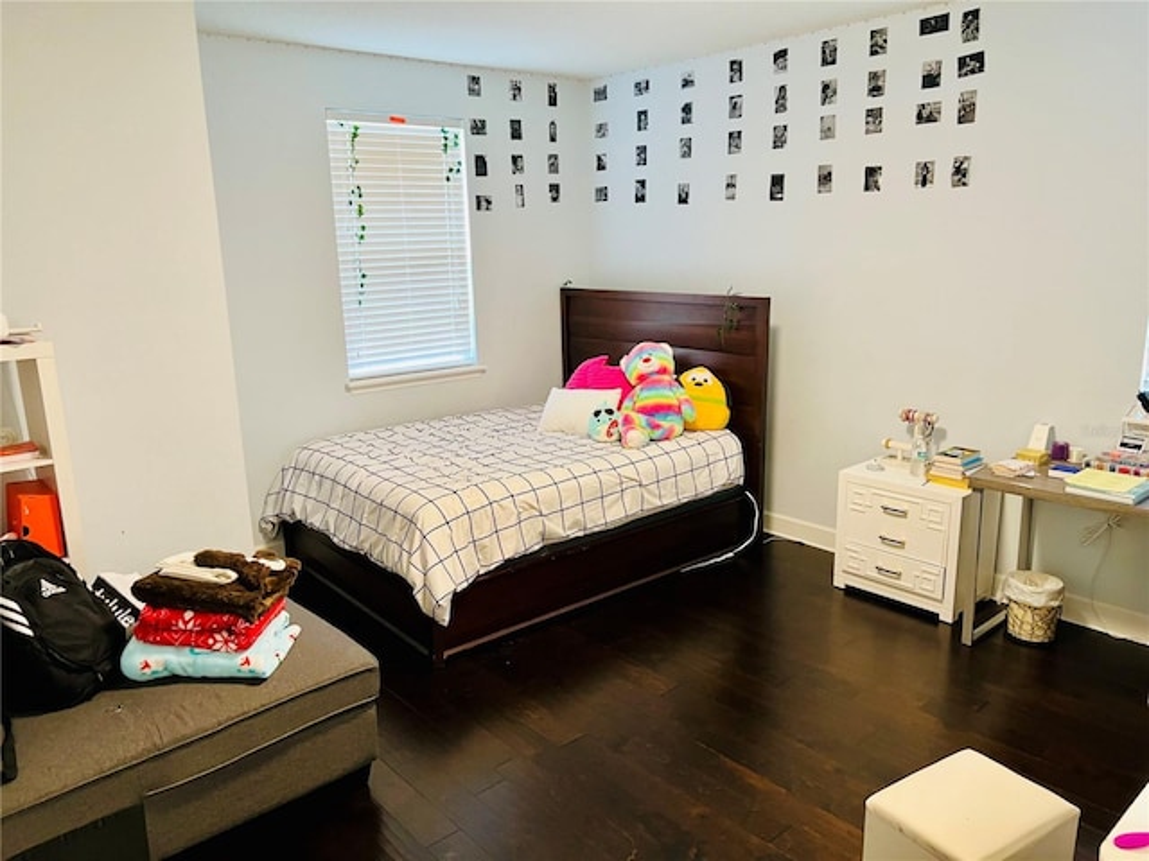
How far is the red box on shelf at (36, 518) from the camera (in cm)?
227.7
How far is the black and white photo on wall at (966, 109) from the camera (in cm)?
327.2
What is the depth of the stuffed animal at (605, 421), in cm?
380.9
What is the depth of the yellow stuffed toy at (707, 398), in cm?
398.8
